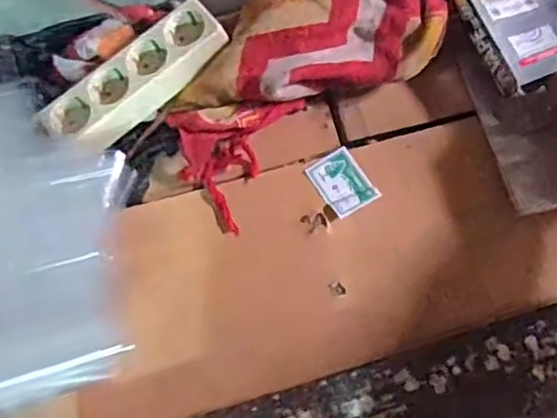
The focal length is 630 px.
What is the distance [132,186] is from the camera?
599 millimetres

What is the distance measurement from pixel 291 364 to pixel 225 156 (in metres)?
0.20

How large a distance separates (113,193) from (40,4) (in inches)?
7.66

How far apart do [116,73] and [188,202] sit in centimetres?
14.4

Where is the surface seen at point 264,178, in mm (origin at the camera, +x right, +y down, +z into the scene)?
(-11, -31, 597)

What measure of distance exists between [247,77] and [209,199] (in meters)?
0.12

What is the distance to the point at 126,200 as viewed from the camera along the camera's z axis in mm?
595

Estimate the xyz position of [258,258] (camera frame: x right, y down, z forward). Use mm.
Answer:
(-15, 42, 570)

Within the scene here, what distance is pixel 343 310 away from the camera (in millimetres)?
547

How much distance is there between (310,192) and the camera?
1.926 ft

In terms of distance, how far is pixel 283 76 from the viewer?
0.56 meters

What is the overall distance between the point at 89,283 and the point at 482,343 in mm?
348

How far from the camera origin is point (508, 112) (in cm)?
57.6

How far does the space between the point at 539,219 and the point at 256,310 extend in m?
0.26

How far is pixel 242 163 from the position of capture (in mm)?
603

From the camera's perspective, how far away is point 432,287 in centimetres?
54.0

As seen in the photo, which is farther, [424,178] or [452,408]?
[424,178]

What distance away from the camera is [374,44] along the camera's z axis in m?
0.59

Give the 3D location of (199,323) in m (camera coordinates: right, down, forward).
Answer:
(-0.063, 0.094, 0.548)
